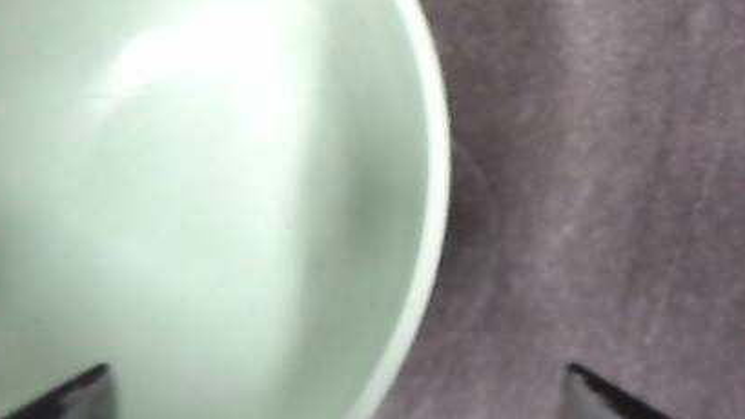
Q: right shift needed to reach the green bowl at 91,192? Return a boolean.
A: False
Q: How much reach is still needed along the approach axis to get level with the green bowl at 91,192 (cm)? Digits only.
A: 8.2
